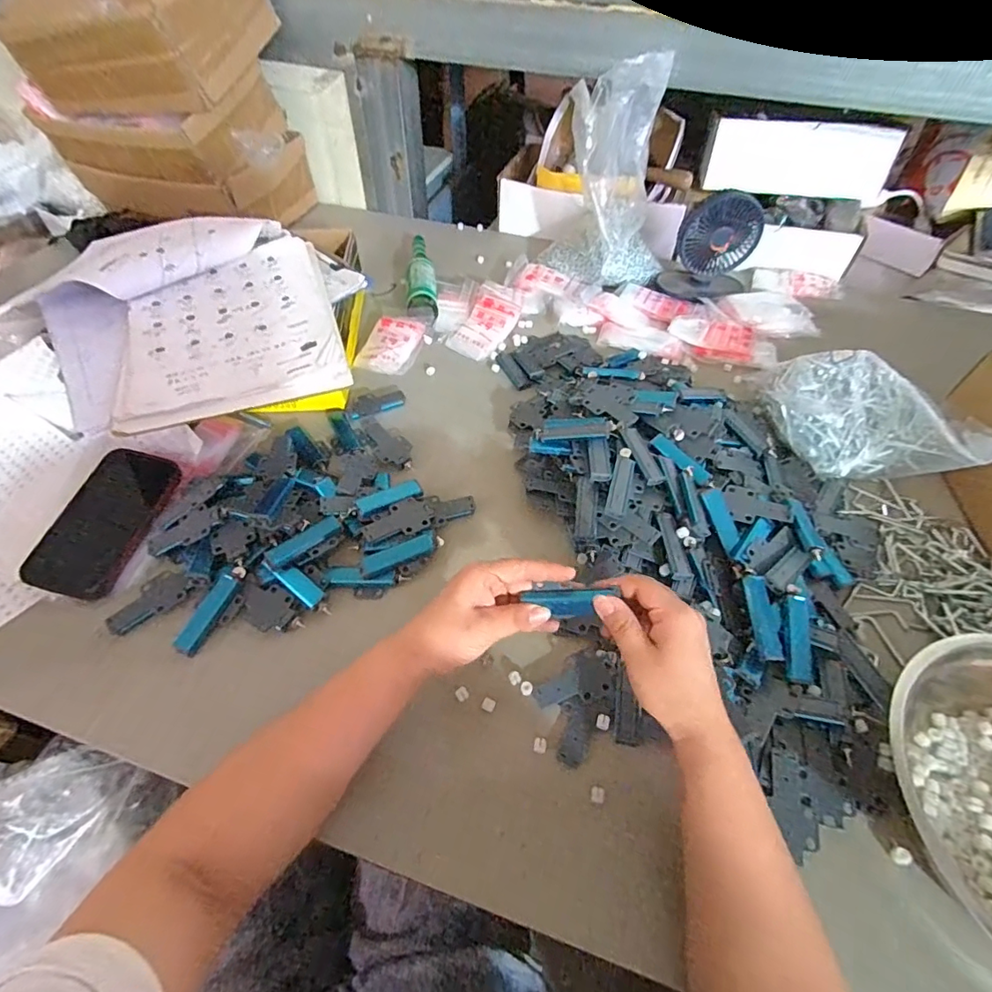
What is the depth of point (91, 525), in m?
0.519
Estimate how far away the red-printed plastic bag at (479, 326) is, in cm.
78.0
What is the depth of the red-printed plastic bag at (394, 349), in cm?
73.7
